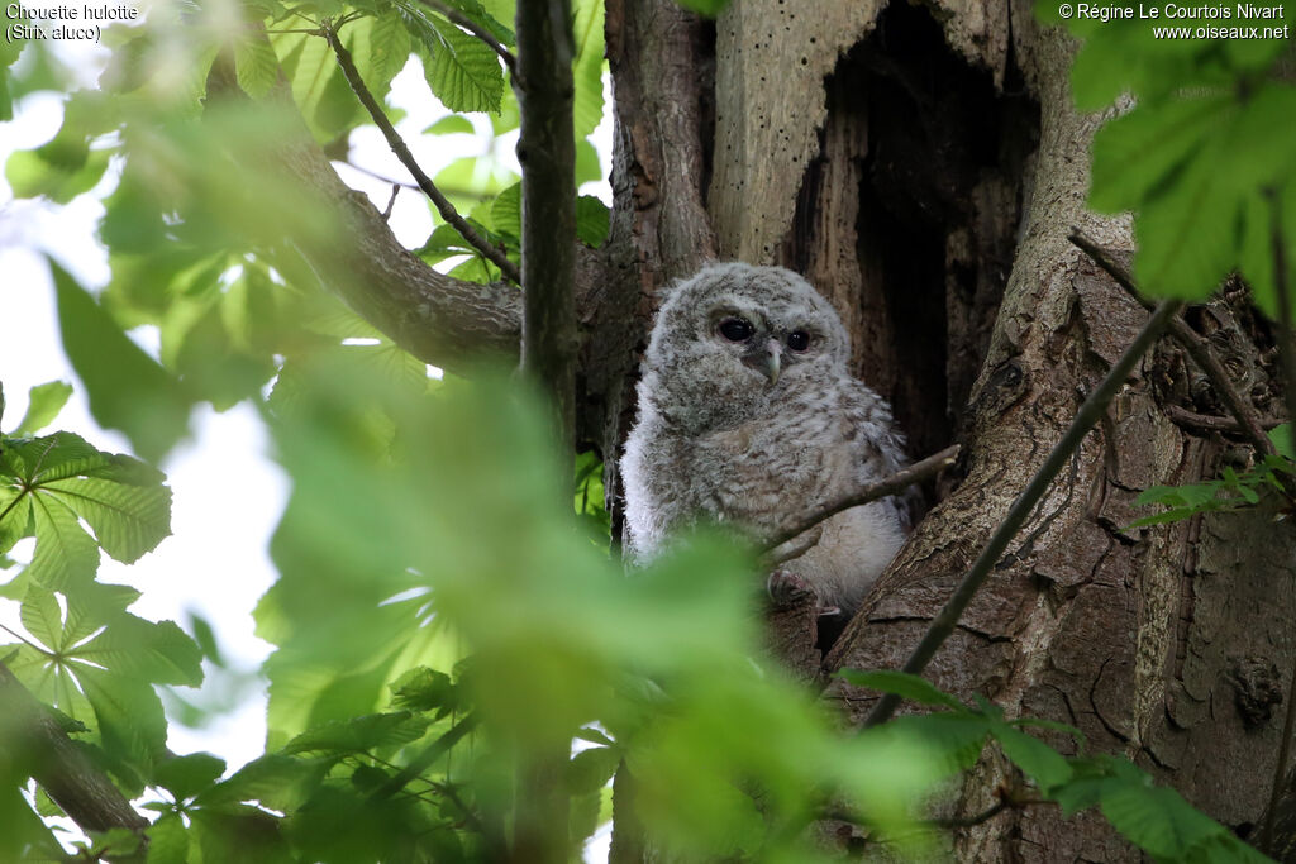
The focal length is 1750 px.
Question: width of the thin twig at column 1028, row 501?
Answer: Approximately 1.0 cm

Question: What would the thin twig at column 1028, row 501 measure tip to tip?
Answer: Approximately 38.0 cm

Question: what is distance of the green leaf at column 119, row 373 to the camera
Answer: Approximately 94.7 cm

